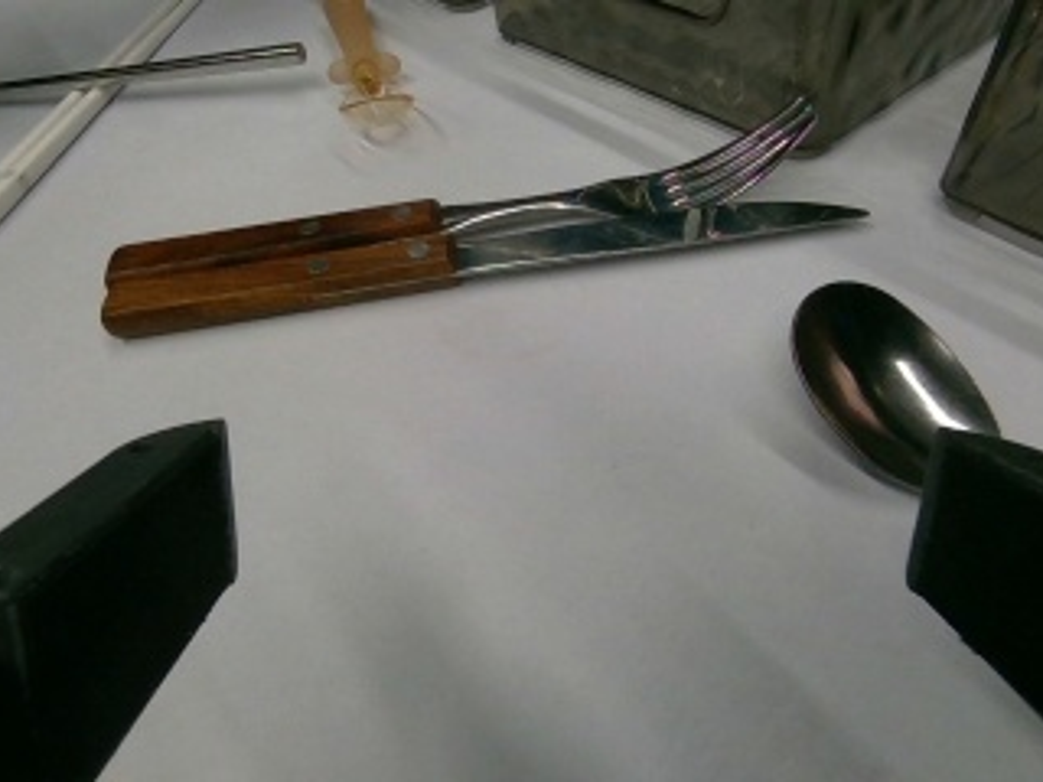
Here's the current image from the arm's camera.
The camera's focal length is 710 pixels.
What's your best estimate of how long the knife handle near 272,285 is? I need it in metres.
0.097 m
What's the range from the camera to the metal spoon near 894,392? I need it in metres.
0.133 m
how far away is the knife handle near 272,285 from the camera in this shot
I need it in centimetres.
19.0 cm
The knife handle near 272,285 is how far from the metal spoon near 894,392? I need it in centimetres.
15.0 cm
